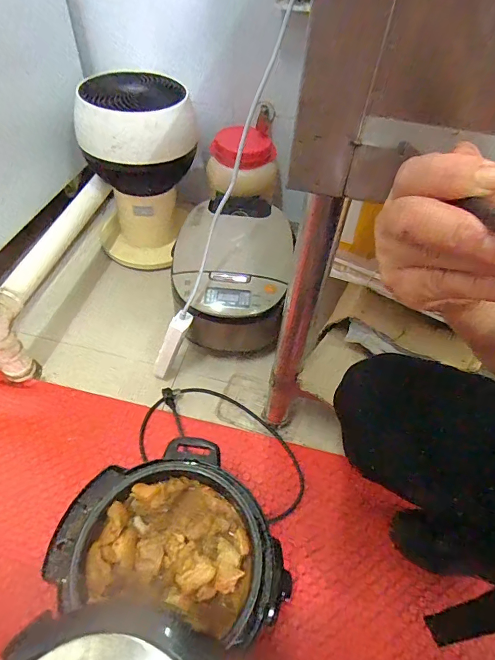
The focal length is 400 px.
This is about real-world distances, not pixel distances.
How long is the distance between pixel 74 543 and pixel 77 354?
496 mm

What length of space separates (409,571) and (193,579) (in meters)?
0.41

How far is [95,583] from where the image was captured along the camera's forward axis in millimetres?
461

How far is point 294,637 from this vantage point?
0.61 meters

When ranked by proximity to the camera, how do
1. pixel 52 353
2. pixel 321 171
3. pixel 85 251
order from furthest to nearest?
1. pixel 85 251
2. pixel 52 353
3. pixel 321 171

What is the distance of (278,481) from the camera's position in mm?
753

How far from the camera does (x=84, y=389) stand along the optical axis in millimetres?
849

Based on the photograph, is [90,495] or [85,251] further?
[85,251]

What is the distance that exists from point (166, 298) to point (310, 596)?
697 millimetres

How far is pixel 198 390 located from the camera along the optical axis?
0.86 m

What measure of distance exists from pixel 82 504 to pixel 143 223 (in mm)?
699

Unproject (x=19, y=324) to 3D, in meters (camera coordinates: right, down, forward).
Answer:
(-0.514, -0.012, 0.904)

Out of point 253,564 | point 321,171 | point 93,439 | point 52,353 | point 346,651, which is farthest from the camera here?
point 52,353

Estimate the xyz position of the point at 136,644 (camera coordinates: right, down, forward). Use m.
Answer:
(-0.089, 0.253, 0.323)

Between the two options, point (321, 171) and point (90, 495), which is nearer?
point (321, 171)

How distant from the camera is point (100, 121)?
30.36 inches

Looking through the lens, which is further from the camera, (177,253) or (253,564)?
(177,253)

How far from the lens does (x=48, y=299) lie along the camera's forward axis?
3.132ft

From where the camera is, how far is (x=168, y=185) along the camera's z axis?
92.5 centimetres

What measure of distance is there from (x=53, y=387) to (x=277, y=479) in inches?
19.58

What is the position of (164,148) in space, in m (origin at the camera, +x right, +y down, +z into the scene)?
(-0.172, -0.378, 0.833)

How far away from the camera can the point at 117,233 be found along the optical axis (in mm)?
1031

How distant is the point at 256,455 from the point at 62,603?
15.92 inches
